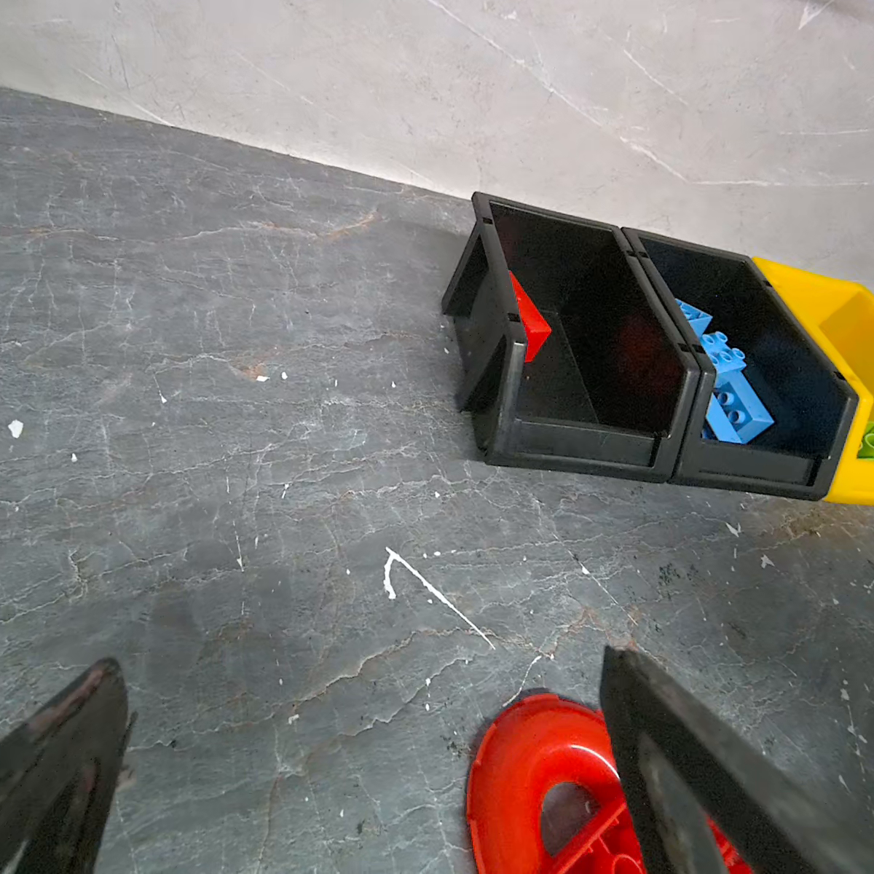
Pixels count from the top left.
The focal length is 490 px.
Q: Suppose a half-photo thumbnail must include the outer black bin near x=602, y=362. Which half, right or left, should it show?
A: right
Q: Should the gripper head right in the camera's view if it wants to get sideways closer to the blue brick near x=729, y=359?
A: yes
